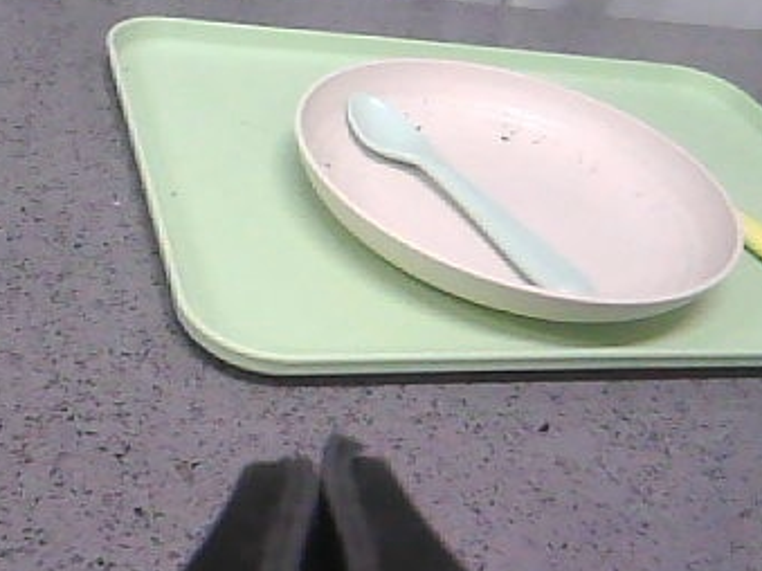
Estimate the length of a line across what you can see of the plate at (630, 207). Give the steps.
Actual span: about 19.2 cm
Edge pixels: (297, 120), (734, 266)
Span in the image = sqrt((734 - 297)^2 + (266 - 120)^2) = 461 px
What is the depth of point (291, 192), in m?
0.48
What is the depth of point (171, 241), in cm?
42.7
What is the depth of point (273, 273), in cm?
42.5
